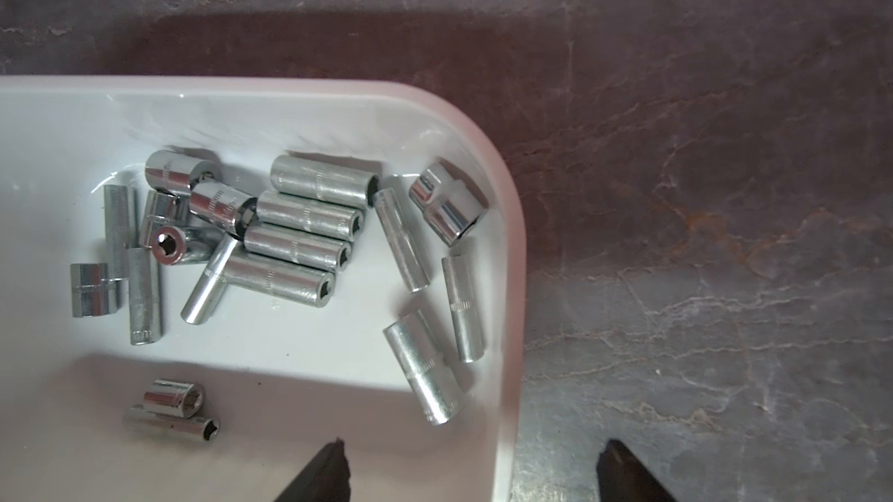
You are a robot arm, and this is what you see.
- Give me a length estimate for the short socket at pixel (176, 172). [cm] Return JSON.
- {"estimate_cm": 3.1}
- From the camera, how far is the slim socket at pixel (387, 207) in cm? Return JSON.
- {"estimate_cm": 17.7}
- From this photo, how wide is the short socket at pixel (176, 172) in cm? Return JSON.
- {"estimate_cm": 1.9}
